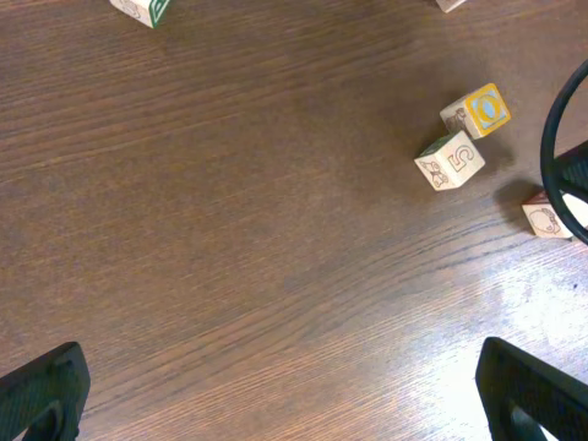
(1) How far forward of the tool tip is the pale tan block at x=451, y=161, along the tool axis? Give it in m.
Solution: about 0.201 meters
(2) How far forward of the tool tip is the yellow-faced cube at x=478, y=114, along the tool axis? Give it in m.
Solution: about 0.221 meters
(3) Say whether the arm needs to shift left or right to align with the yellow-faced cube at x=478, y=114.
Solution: right
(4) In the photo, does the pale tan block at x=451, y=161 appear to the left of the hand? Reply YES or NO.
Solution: NO
